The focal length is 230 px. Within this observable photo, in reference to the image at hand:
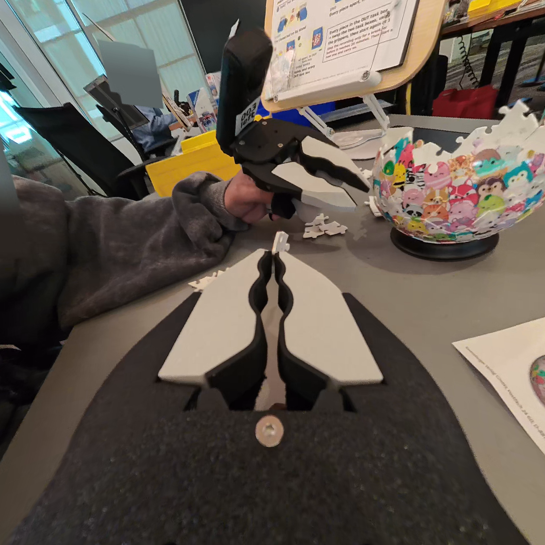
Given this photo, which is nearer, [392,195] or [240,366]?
[240,366]

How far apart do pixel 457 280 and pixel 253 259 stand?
0.617 ft

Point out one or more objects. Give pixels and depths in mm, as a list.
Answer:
- instruction board [339,44]: 380 mm
- grey sleeve [118,236]: 332 mm

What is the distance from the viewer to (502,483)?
0.11 metres

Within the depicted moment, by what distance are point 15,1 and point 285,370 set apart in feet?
19.76

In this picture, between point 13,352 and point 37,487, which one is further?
point 13,352

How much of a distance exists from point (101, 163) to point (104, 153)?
0.12 meters

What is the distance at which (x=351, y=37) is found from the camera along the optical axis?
1.197 feet

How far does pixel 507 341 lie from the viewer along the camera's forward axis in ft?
0.50

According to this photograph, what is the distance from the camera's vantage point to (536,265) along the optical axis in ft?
0.61

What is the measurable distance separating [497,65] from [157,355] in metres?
5.16

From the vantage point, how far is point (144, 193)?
1039mm

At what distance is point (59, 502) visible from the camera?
42 mm

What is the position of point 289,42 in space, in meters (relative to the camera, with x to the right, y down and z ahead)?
(0.033, -0.446, 0.444)

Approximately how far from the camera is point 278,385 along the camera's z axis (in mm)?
175

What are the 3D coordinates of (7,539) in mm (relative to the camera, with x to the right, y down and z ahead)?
(-174, 175, 150)

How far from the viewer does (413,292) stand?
201 mm

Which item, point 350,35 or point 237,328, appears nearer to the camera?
point 237,328
